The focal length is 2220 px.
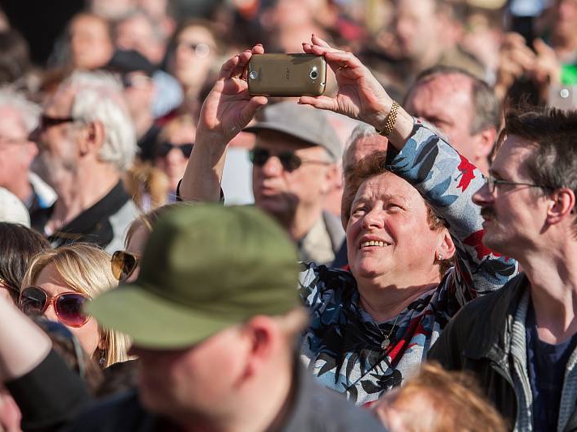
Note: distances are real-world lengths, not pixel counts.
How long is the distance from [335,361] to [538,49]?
570 cm

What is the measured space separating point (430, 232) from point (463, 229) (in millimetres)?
908

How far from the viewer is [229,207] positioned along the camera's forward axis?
14.4 feet

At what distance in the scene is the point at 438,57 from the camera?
719 inches

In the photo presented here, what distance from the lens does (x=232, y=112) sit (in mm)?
7935

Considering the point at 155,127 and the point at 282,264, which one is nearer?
the point at 282,264

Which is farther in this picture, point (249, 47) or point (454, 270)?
point (249, 47)

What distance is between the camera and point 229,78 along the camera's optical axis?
25.9 ft

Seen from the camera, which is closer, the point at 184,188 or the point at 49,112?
the point at 184,188

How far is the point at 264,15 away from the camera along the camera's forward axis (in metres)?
25.9

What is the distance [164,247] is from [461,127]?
6.43 meters

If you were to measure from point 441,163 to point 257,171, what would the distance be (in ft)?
16.2

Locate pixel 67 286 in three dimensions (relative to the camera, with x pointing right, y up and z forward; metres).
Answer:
(-0.79, -0.25, 7.95)

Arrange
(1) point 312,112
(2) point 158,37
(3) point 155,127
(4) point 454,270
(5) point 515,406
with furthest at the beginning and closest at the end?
(2) point 158,37 > (3) point 155,127 > (1) point 312,112 > (4) point 454,270 > (5) point 515,406

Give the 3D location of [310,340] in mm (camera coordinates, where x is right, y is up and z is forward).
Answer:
(76, -426, 7605)

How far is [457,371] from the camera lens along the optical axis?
6.16 m

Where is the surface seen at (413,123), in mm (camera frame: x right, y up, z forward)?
(397, 294, 7041)

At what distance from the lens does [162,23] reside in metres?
27.1

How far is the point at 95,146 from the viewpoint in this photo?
1230 centimetres

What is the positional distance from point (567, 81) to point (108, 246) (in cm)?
397

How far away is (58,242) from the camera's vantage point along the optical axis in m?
11.1

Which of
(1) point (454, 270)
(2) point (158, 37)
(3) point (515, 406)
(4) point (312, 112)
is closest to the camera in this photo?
(3) point (515, 406)

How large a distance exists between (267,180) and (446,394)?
6.63 meters
